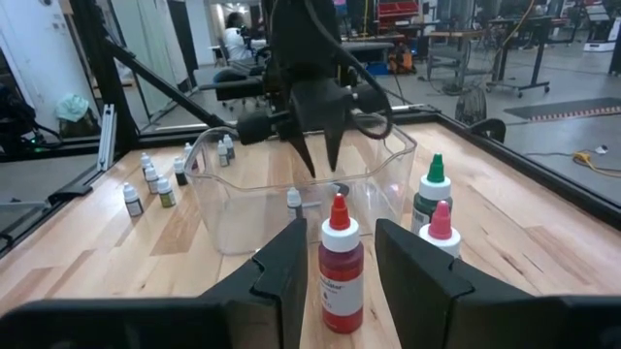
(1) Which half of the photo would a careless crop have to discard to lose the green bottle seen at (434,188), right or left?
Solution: Right.
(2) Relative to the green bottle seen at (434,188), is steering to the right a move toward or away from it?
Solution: Toward.
